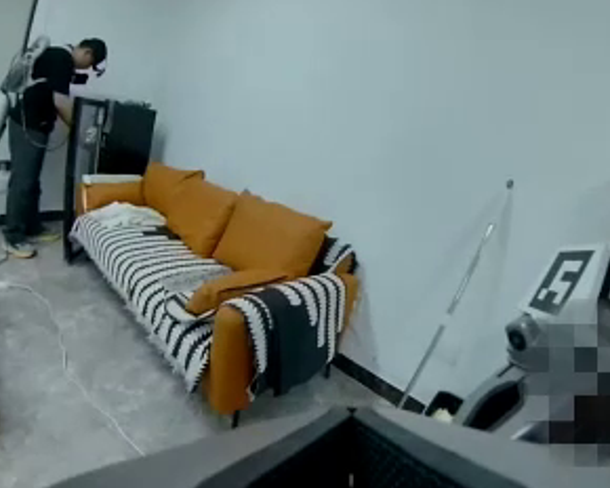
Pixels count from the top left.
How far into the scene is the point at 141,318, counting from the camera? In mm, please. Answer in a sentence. From where the picture was taken, the point at 141,318 is about 1158 millimetres away.
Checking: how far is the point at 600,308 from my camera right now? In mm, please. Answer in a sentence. Seen from the camera, the point at 600,308 lies at a depth of 135 millimetres.
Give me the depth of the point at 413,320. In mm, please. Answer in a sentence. The estimated depth of the point at 413,320 from the camera is 1257 millimetres.
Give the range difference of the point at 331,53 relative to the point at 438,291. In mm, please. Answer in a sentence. From the viewpoint, the point at 331,53 is farther than the point at 438,291 by approximately 220 millimetres.
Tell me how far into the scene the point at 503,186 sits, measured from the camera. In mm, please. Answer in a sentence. Seen from the camera, the point at 503,186 lies at a depth of 987 millimetres.
